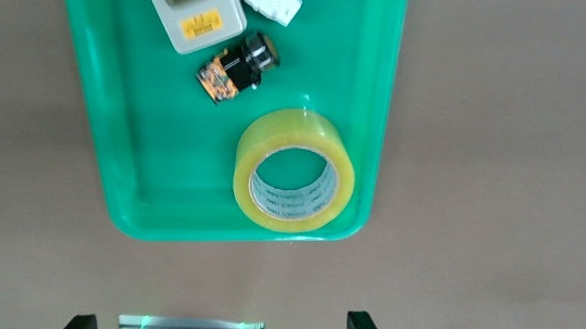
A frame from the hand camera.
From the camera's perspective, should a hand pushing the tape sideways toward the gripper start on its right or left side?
Right.
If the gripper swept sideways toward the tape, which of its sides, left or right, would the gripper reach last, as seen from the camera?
Right.
